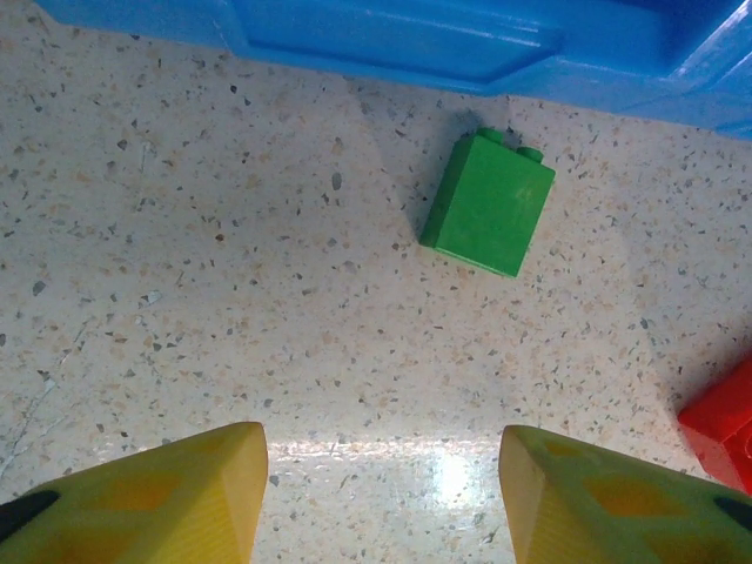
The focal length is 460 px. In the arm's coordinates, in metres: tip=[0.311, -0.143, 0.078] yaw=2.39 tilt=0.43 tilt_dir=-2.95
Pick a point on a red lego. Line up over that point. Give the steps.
Red lego: pixel (722, 425)
Spot straight below the gripper: (332, 357)
Error right in the picture ≈ 0.149 m
Error up in the picture ≈ -0.033 m
Picture right, in the arm's axes = (cos(yaw), sin(yaw)) = (cos(2.39), sin(2.39)) = (-0.731, 0.683)
Picture up, in the arm's axes = (-sin(yaw), cos(yaw)) = (-0.683, -0.731)
Move = error right * picture right + error up * picture up = 0.149 * (-0.731, 0.683) + (-0.033) * (-0.683, -0.731) = (-0.086, 0.126) m
Target = tip + move = (0.311, -0.143) + (-0.086, 0.126) = (0.225, -0.017) m
Distance to move = sqrt((-0.086)^2 + 0.126^2) = 0.153 m
Lined up before moving (within 0.02 m)? 0.153 >= 0.02, so no
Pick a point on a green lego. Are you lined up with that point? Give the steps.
Green lego: pixel (488, 202)
Spot straight below the gripper: (332, 357)
Error right in the picture ≈ 0.048 m
Error up in the picture ≈ 0.052 m
Picture right, in the arm's axes = (cos(yaw), sin(yaw)) = (cos(2.39), sin(2.39)) = (-0.731, 0.683)
Picture up, in the arm's axes = (-sin(yaw), cos(yaw)) = (-0.683, -0.731)
Move = error right * picture right + error up * picture up = 0.048 * (-0.731, 0.683) + 0.052 * (-0.683, -0.731) = (-0.071, -0.005) m
Target = tip + move = (0.311, -0.143) + (-0.071, -0.005) = (0.240, -0.148) m
Distance to move = sqrt((-0.071)^2 + (-0.005)^2) = 0.071 m
Lined up (within 0.02 m)? 0.071 >= 0.02, so no
